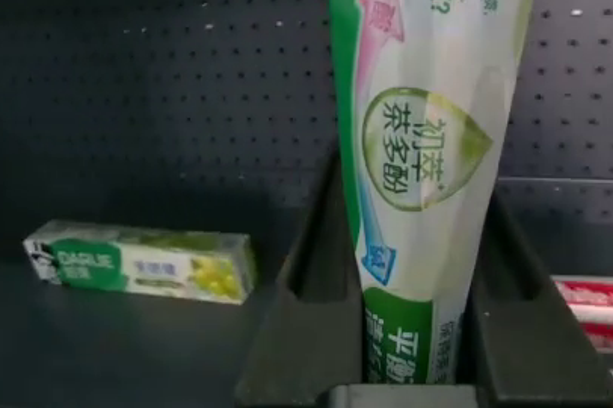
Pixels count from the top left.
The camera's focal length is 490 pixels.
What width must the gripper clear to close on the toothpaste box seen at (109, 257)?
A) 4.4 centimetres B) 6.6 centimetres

B) 6.6 centimetres

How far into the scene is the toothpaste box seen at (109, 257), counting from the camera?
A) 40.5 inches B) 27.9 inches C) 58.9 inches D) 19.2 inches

D) 19.2 inches

